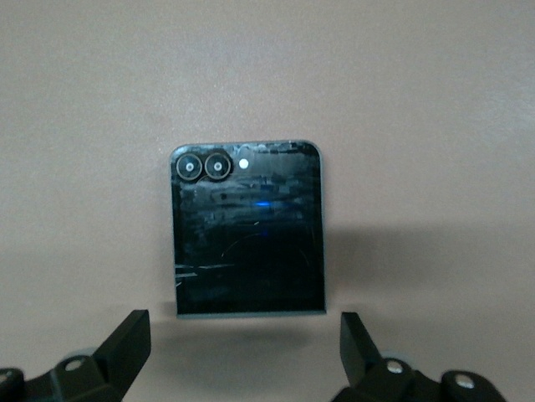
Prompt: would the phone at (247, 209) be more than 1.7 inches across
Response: yep

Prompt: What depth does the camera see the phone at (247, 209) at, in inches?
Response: 6.1 inches

